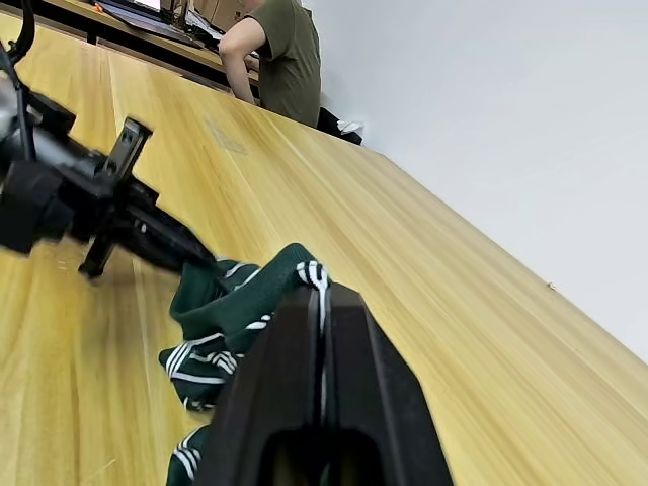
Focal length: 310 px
[request] Camera distance of the surface at x=186, y=370?
[reply] Approximately 20 centimetres
[request] I want to know how far the surface at x=286, y=42 is from the camera.
[reply] Approximately 102 centimetres
[request] how far away is the surface at x=596, y=154 from the camera in this shot
[reply] Approximately 60 centimetres
[request] Estimate the distance that separates the surface at x=596, y=154 and the surface at x=33, y=201.
[reply] Approximately 83 centimetres
